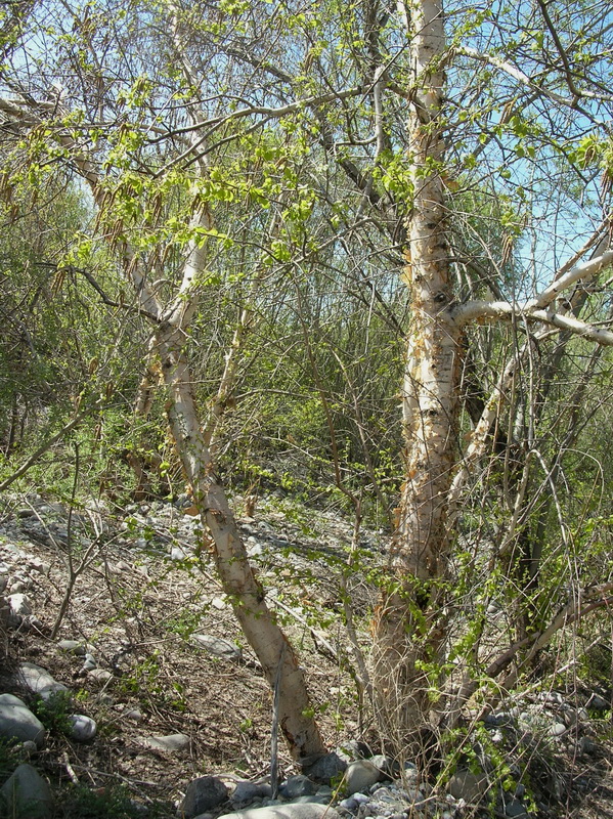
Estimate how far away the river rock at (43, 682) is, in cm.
460.9
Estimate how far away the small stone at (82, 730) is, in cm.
442.6
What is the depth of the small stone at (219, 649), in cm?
590.2
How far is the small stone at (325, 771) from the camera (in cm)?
459.4
